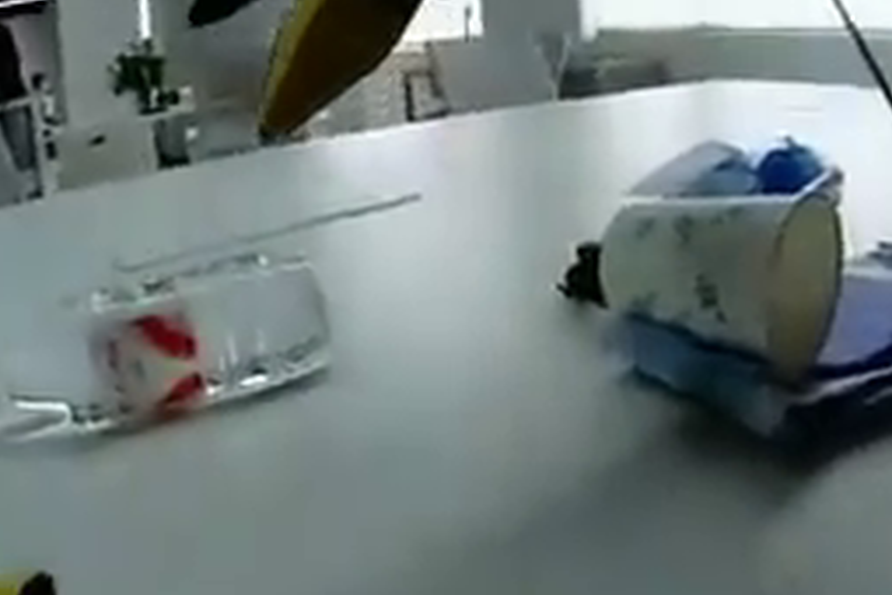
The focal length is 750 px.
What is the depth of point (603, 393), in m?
0.306
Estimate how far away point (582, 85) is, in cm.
275.3
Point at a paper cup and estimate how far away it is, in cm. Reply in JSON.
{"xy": [743, 267], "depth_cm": 25.6}
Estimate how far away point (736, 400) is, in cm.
25.3
